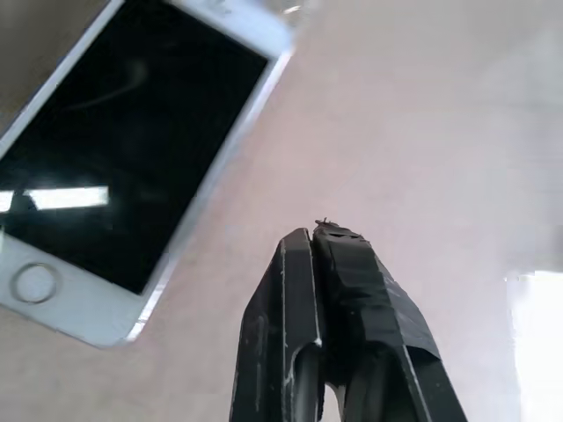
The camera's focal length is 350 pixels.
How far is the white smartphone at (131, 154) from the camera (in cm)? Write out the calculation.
True size ≈ 5.6 cm
Endpoints: (32, 100), (207, 195)
Size in pixels = √((207 - 32)² + (195 - 100)²) = 199 px
Depth = focal length · true size / size in pixels = 350 · 5.6 / 199 = 9.8 cm
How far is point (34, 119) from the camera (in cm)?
9.6
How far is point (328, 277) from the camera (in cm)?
6.9
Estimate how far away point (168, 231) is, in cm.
10.0
